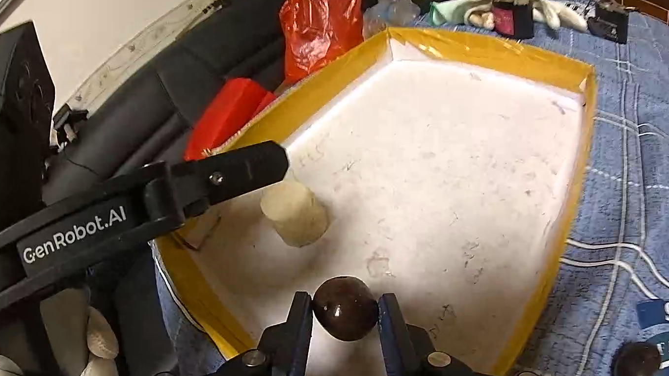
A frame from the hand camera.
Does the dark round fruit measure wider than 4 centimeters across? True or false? False.
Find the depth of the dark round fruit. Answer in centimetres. ~11.1 centimeters.
